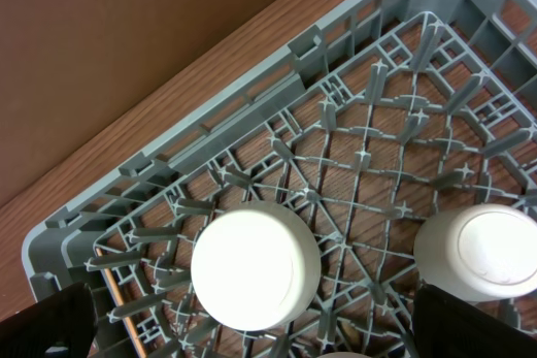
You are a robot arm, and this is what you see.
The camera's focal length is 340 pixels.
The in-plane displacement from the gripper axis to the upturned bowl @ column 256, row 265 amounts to 2 millimeters to the right and 105 millimeters down.
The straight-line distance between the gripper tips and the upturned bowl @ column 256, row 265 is 180 millimeters.
